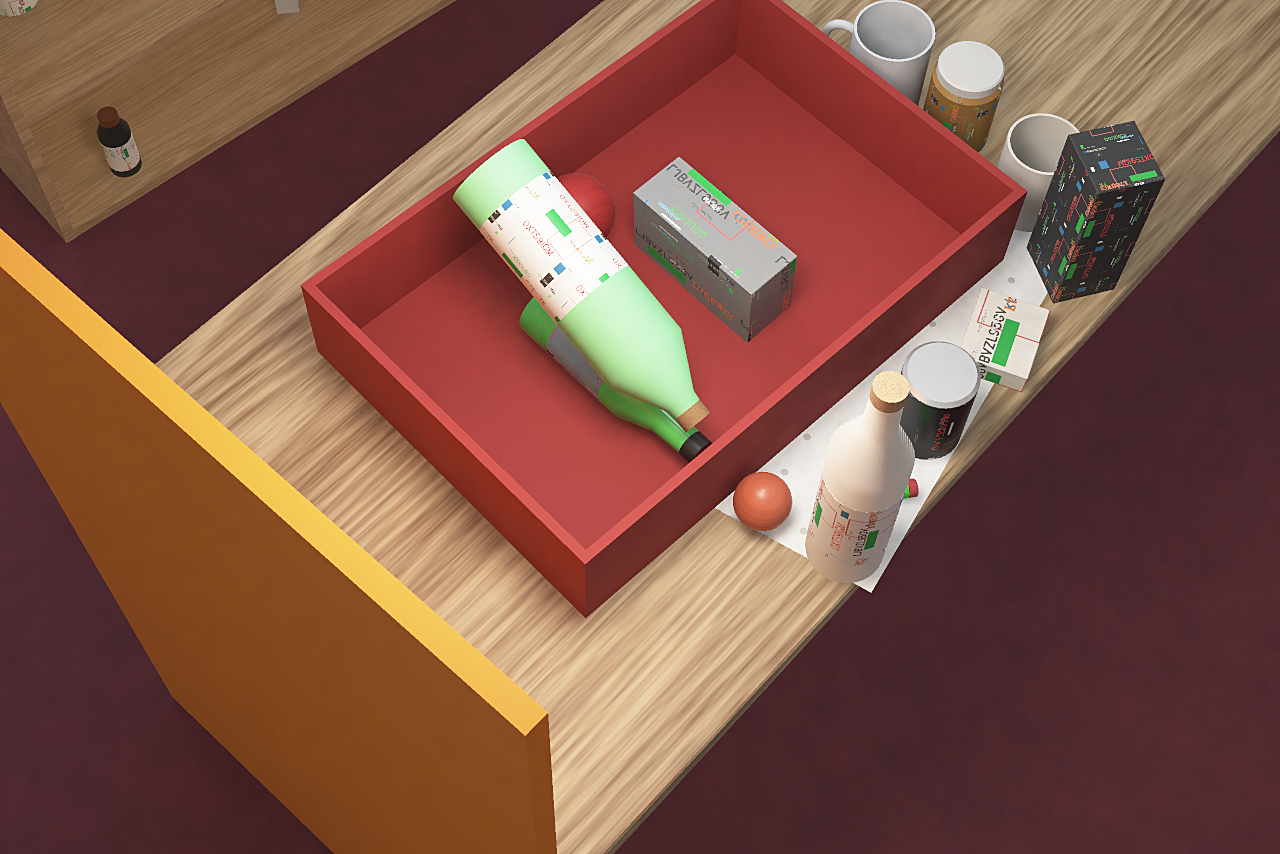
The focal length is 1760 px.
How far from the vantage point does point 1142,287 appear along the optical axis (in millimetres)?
2653

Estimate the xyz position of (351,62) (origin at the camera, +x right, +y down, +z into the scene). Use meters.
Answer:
(-0.464, -0.586, 2.825)

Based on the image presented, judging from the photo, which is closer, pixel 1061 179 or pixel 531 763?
pixel 531 763

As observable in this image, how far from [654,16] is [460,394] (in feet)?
1.783

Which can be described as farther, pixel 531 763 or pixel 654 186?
pixel 654 186

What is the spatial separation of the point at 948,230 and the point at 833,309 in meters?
0.164

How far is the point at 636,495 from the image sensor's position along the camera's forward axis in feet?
5.590

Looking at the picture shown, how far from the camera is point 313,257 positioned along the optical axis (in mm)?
1836

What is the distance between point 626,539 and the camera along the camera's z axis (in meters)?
1.574

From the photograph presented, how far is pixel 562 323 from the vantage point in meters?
1.643

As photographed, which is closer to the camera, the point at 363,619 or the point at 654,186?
the point at 363,619

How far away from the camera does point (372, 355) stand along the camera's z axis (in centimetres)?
163.8

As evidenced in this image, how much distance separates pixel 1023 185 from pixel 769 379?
335 millimetres

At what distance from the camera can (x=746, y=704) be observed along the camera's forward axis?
161.5 cm

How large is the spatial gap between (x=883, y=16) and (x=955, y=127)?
0.496ft

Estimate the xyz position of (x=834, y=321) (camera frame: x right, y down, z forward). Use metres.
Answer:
(0.200, -0.109, 1.808)

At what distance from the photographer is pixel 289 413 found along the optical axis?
174.3 cm
